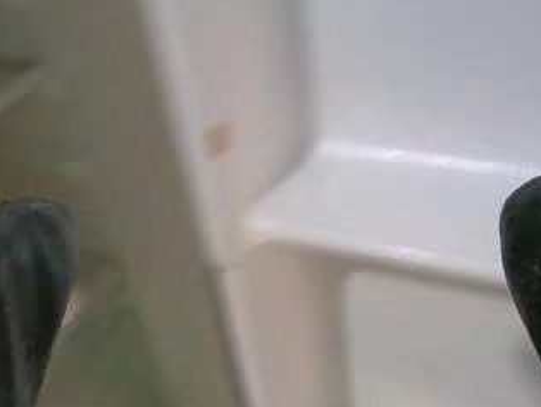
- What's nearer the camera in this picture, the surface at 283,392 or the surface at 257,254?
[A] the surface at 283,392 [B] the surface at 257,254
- B
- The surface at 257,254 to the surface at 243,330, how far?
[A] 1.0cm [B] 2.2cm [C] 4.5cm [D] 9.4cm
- C
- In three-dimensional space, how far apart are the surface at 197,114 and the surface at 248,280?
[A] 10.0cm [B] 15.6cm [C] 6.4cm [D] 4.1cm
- A
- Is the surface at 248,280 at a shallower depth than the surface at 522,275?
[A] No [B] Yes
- A
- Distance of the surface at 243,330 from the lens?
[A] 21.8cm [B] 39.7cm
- B
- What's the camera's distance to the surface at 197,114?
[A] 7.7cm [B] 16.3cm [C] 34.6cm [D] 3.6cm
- C
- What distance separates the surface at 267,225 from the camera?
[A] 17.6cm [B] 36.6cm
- B
